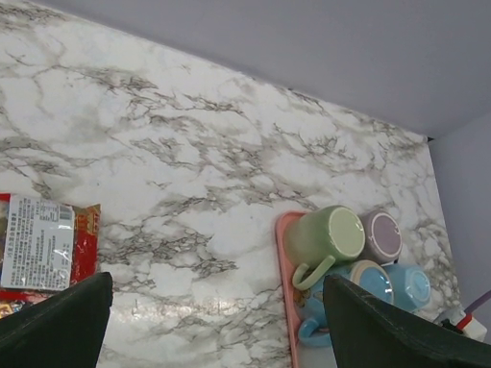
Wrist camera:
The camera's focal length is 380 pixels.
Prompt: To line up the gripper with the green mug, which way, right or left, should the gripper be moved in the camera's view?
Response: right

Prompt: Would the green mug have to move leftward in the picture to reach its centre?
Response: yes

